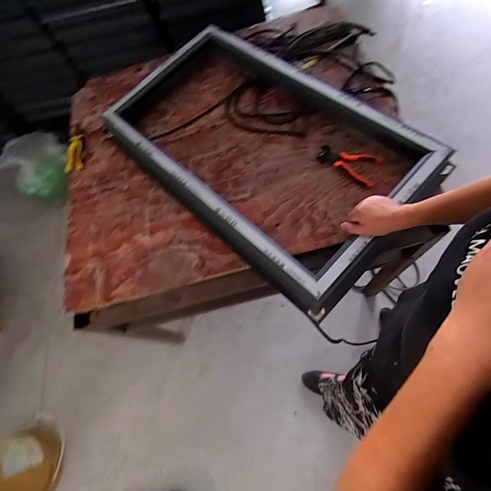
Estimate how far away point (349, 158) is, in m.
0.791
